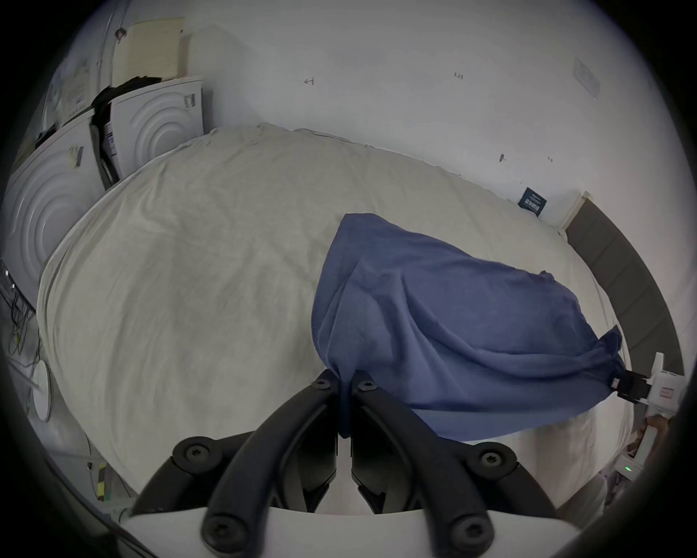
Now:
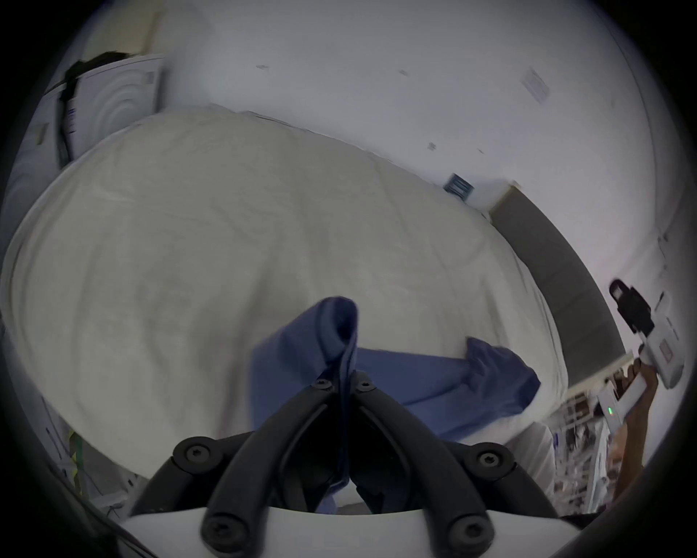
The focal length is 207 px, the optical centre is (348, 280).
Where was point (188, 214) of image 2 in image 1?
[243, 255]
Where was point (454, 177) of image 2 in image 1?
[528, 191]
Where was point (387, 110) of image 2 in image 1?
[452, 120]
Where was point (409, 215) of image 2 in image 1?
[500, 245]
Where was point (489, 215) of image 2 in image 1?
[565, 233]
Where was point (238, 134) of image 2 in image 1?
[297, 152]
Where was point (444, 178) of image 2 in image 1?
[518, 193]
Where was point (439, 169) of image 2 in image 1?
[513, 184]
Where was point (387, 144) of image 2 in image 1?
[456, 158]
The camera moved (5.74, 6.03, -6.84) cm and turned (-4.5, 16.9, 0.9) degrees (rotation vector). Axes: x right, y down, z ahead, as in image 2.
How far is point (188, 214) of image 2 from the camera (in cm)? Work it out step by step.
In image 1: (243, 255)
Lens distortion: too large to triangulate
Estimated depth ≈ 26.3 cm
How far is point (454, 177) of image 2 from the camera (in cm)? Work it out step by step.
In image 1: (528, 191)
Lens distortion: too large to triangulate
Estimated depth ≈ 104.6 cm
